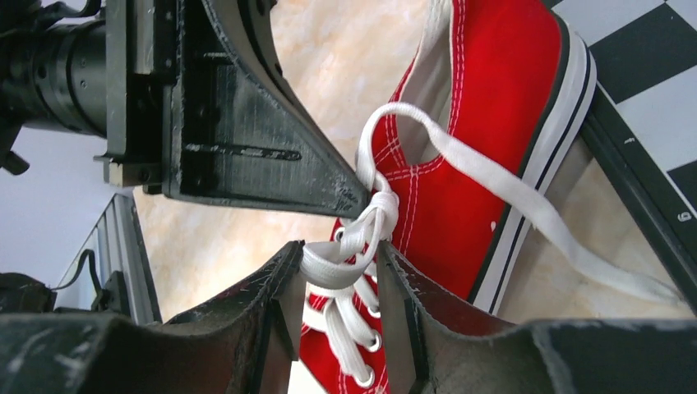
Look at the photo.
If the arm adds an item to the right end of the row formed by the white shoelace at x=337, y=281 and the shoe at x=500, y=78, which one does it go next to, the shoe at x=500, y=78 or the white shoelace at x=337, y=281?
the shoe
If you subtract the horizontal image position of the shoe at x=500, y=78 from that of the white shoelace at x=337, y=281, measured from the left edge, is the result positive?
no
